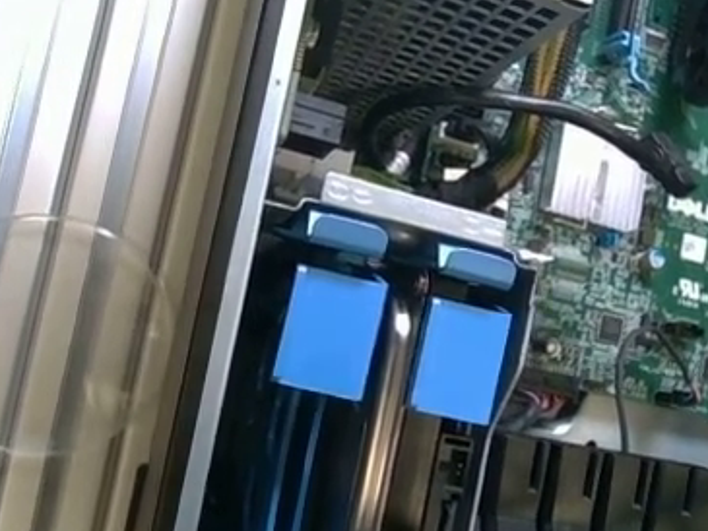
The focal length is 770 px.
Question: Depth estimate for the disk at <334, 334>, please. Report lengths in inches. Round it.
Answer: 7

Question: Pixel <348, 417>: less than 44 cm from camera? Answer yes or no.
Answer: Yes

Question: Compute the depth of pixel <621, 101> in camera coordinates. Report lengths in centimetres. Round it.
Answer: 35

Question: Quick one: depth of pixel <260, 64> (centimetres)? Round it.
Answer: 15

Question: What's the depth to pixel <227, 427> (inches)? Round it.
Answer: 8

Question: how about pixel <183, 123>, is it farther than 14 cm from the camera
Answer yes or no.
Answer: Yes

